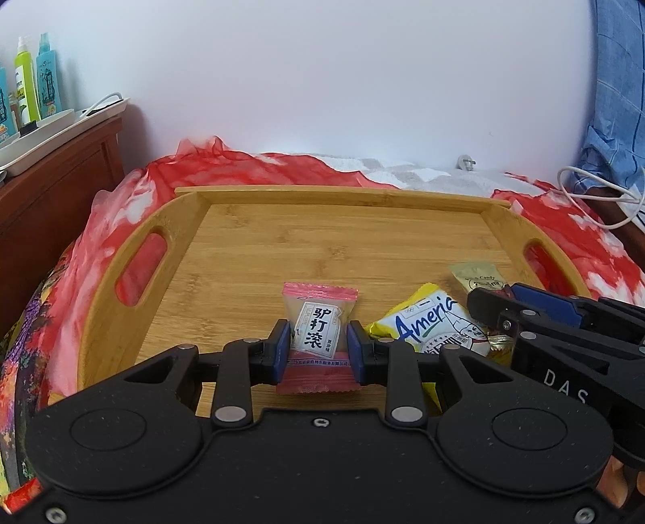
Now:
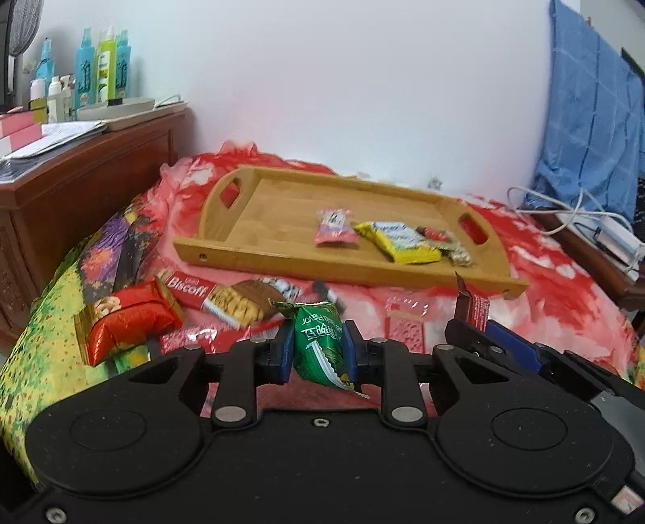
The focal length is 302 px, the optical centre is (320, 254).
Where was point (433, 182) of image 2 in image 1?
[463, 161]
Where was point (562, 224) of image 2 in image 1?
[626, 217]
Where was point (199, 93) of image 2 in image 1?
[141, 84]
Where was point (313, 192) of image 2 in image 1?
[288, 222]
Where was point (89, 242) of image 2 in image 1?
[11, 338]
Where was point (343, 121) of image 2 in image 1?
[335, 90]
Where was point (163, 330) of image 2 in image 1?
out of view
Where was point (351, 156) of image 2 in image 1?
[351, 136]
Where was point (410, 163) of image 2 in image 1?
[432, 138]
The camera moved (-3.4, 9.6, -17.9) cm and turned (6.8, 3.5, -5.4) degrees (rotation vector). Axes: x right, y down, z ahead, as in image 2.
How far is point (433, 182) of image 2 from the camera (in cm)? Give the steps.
Same point in image 1: (463, 161)
Lens distortion: too large to triangulate
Depth ≈ 73.6 cm
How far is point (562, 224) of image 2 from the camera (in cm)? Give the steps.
Same point in image 1: (626, 217)
Lens distortion: too large to triangulate
Depth ≈ 54.6 cm
